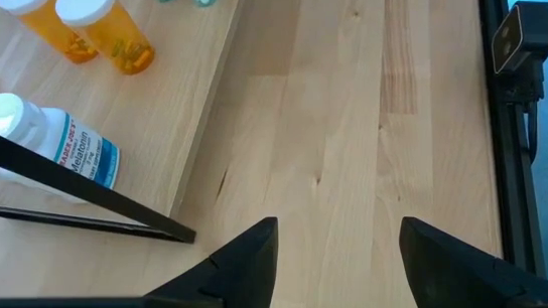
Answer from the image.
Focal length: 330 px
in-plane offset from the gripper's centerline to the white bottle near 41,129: Left by 18 cm, up by 2 cm.
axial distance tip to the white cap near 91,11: 18 cm.
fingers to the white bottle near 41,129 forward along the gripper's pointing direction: 10 cm.
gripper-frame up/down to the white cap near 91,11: Up by 9 cm.
